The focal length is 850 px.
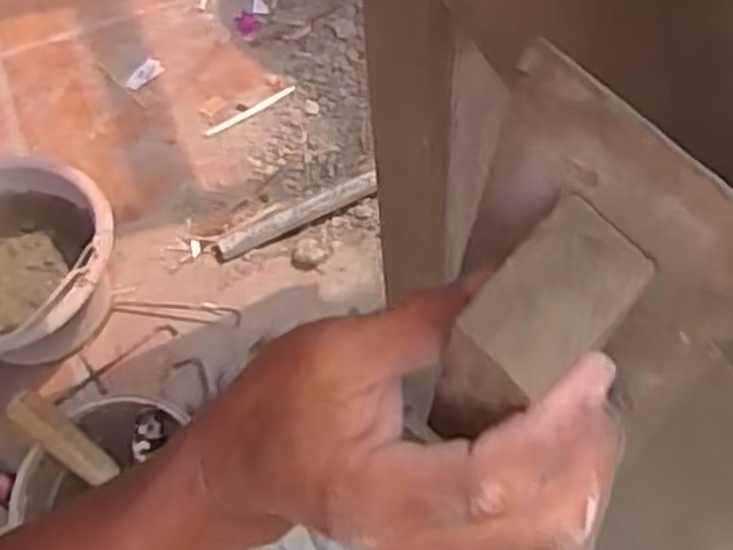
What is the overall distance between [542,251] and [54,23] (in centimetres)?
127.5

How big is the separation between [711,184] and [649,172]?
0.016 metres

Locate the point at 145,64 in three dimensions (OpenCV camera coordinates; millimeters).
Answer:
(-324, -316, 1271)

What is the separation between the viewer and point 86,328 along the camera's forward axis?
107.6 centimetres

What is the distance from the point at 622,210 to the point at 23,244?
1004mm

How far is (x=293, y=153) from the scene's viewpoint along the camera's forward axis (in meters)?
1.175

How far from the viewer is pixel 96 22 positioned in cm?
131.4

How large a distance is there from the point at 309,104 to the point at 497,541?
103.3cm

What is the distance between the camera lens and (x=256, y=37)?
1287 millimetres

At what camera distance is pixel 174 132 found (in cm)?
121.6

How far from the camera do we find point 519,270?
0.216 m

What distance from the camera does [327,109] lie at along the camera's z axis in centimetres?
119.8

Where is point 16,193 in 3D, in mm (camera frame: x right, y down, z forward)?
(-410, -100, 1034)

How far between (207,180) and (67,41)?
13.79 inches

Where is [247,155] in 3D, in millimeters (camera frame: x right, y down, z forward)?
(-162, -170, 1187)

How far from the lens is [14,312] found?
1031 millimetres

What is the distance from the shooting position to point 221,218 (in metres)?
1.137
